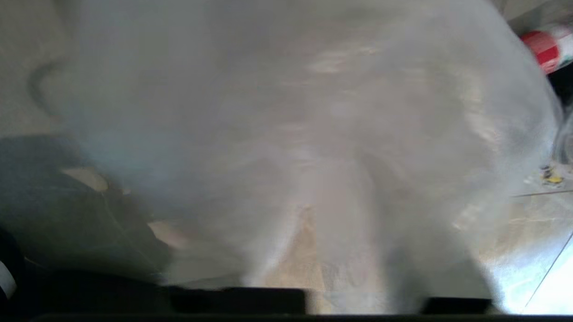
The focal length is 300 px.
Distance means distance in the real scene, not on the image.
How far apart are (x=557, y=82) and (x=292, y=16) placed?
0.391 m

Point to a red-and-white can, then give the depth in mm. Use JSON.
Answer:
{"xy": [548, 50], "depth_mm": 380}

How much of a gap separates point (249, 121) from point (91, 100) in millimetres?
181

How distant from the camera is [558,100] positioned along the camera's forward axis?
41.7 centimetres

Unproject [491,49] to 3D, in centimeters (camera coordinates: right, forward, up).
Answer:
(25.3, 36.6, 13.8)

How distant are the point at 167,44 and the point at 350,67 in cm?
19.5

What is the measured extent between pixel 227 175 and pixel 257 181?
0.041 meters

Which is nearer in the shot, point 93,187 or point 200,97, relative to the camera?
point 200,97

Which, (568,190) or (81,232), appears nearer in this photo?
(81,232)

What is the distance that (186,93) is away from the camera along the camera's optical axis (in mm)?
320

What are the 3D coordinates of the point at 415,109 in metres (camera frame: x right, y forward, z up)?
(0.167, 0.386, 0.066)

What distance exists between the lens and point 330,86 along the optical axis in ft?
1.144

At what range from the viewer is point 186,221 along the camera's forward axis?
0.414m

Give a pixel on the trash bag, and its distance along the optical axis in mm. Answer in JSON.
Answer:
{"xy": [291, 135], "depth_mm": 372}

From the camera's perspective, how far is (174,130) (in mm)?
343

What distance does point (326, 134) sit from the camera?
382 mm

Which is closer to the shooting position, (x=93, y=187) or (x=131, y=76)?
(x=131, y=76)

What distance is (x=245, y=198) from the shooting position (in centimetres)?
39.9

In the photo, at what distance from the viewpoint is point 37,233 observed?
0.409 metres
